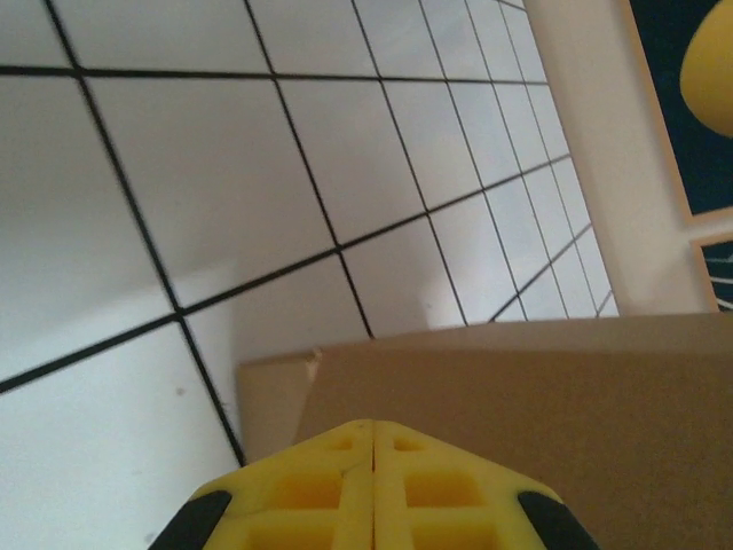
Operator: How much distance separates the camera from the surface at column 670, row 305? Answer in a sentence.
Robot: The camera depth at the surface at column 670, row 305 is 25.1 inches.
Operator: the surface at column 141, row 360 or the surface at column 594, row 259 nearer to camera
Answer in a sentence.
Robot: Of the two, the surface at column 141, row 360 and the surface at column 594, row 259, the one nearest the camera is the surface at column 141, row 360.
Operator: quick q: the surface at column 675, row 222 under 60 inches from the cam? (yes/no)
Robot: Yes.
